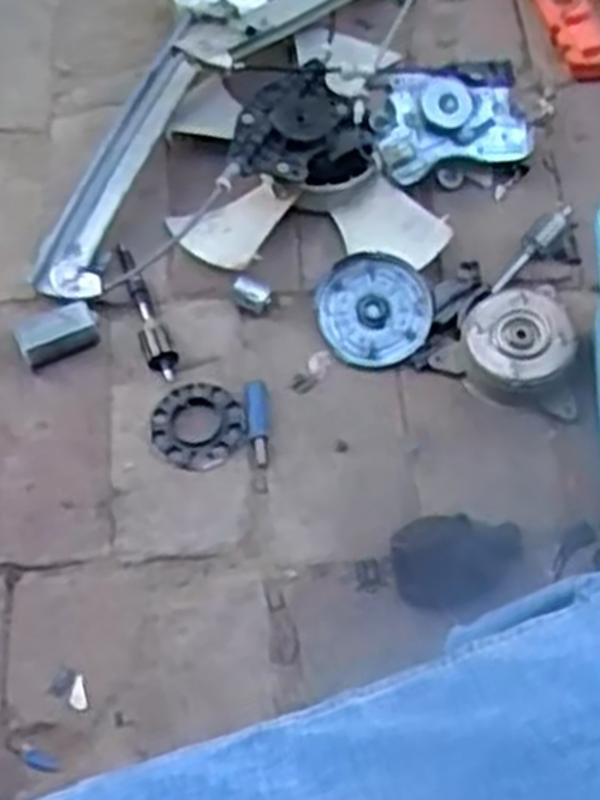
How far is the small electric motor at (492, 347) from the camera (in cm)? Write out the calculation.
Edge pixels: (427, 354), (576, 353)
Actual span ≈ 12.5 cm
Span in pixels = √((576 − 427)² + (354 − 353)²) = 149 px
Focal length ≈ 1090 px
Depth = focal length × actual span ÷ span in pixels = 1090 × 12.5 ÷ 149 = 91.4 cm
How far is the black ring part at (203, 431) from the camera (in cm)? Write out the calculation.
Edge pixels: (149, 425), (246, 425)
Actual span ≈ 8.0 cm
Span in pixels = 246 − 149 = 97 px
Depth = focal length × actual span ÷ span in pixels = 1090 × 8.0 ÷ 97 = 89.9 cm
